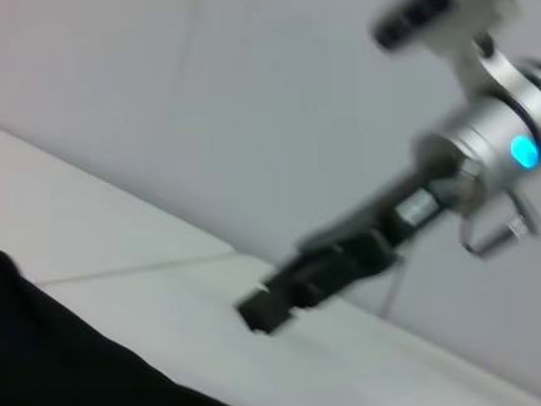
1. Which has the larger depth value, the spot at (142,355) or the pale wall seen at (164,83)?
The pale wall seen at (164,83).
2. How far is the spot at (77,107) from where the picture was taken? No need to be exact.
102 centimetres.
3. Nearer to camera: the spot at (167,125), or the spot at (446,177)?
The spot at (446,177).
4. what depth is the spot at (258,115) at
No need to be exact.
94 centimetres.
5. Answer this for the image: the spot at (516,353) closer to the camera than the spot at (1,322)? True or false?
False.
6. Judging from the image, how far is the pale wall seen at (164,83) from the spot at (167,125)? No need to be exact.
5 centimetres.
